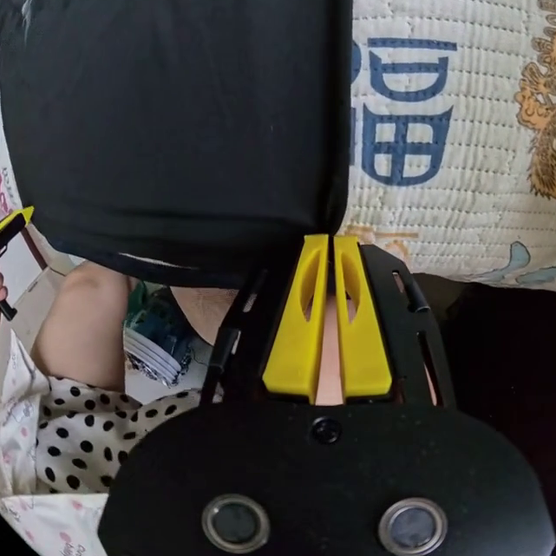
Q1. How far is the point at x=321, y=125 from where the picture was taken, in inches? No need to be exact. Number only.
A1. 5

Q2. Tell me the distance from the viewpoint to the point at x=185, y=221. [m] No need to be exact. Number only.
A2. 0.20

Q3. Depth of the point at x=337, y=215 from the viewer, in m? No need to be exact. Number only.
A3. 0.16

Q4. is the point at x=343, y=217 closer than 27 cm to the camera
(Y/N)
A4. Y

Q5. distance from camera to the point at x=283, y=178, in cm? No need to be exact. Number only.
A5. 15

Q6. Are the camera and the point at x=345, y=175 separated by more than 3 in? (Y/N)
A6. Y

